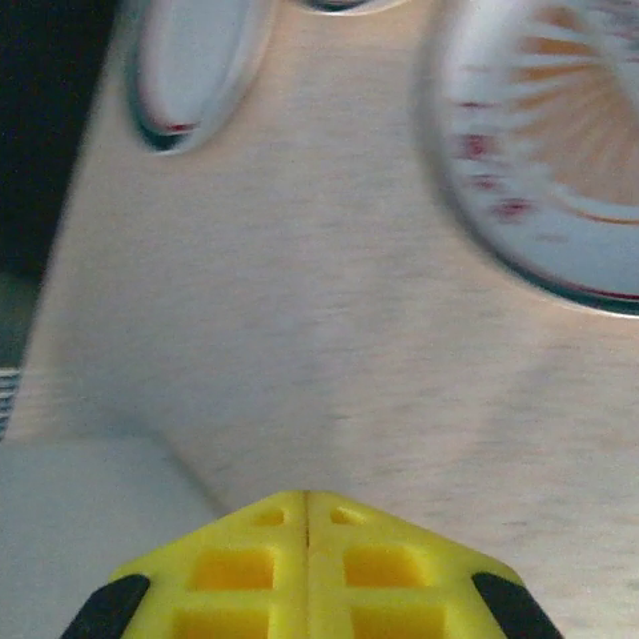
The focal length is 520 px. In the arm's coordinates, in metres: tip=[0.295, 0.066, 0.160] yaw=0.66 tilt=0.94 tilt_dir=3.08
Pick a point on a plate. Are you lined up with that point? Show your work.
Plate: pixel (579, 109)
Going straight down, the gripper lands at: (586, 444)
Offset right in the image: about 0.007 m
Offset up in the image: about 0.126 m
Image right, in the arm's axes = (cos(yaw), sin(yaw)) = (cos(0.66), sin(0.66)) = (0.790, 0.613)
Image up, in the arm's axes = (-sin(yaw), cos(yaw)) = (-0.613, 0.790)
Move = offset right * image right + offset up * image up = 0.007 * (0.790, 0.613) + 0.126 * (-0.613, 0.790) = (-0.072, 0.104) m
Target = tip + move = (0.295, 0.066) + (-0.072, 0.104) = (0.223, 0.170) m
Length of the move = sqrt((-0.072)^2 + 0.104^2) = 0.126 m
Lined up (within 0.02 m)? 0.126 >= 0.02, so no
